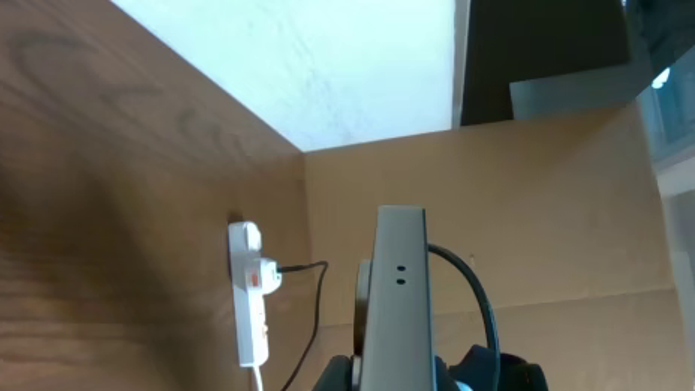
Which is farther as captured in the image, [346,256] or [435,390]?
[346,256]

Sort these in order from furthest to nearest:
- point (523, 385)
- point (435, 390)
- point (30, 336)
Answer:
point (30, 336), point (523, 385), point (435, 390)

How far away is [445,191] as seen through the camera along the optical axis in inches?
42.58

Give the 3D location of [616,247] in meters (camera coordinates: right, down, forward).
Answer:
(0.564, 0.110, 0.969)

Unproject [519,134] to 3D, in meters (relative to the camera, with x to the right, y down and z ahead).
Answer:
(0.383, -0.137, 1.059)

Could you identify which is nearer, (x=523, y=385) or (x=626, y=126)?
(x=523, y=385)

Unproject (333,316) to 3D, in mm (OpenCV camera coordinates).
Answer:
(-30, 273, 1093)

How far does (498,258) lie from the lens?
3.374 feet

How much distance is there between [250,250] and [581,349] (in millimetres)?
712

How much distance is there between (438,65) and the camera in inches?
30.45

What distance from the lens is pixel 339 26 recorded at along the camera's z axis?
2.051 feet

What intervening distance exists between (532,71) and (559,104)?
0.329 feet

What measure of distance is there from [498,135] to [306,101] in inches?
17.99

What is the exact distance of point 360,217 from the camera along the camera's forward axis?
1.122 meters

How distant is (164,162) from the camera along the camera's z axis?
0.582 m

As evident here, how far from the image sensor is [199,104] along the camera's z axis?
69.0 cm

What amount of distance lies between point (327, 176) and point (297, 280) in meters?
0.276

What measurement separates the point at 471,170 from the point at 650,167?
378 mm

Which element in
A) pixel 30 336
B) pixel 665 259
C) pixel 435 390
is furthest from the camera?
pixel 665 259

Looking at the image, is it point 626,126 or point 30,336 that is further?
point 626,126

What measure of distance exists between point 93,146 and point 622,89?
3.340 feet

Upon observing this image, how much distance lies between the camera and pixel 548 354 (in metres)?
0.973

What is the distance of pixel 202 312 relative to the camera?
2.021 feet
